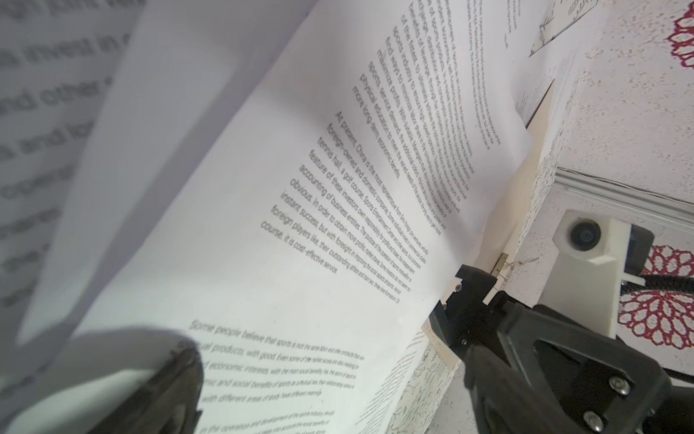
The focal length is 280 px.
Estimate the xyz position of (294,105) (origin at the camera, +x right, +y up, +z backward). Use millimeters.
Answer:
(-15, 30, -80)

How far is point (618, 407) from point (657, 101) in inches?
22.73

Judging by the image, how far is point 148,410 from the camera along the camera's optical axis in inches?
2.79

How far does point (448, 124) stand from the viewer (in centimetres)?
15.5

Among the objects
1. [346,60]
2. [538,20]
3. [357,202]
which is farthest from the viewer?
[538,20]

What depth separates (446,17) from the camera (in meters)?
0.116

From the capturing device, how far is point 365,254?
143 mm

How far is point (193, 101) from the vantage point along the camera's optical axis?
61 millimetres

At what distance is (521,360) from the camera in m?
0.139

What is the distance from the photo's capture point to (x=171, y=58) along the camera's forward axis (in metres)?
0.055

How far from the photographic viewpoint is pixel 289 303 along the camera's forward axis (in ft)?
0.378

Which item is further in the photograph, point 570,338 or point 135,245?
point 570,338

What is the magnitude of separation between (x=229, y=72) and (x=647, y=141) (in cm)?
79.0

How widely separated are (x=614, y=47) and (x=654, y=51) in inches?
1.80

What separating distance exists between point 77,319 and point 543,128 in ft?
1.399

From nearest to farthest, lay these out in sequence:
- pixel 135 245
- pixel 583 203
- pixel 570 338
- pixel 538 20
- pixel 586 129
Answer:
pixel 135 245 → pixel 570 338 → pixel 538 20 → pixel 586 129 → pixel 583 203

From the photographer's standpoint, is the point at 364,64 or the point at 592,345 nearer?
the point at 364,64

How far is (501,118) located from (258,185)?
20.4 cm

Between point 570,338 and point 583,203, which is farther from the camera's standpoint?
point 583,203

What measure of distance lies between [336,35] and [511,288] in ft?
2.888

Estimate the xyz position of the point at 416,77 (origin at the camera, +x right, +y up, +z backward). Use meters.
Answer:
(0.029, 0.055, -0.116)

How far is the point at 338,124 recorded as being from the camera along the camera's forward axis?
95 mm

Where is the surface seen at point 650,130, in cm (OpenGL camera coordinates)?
(56.2, 15.2, -53.3)
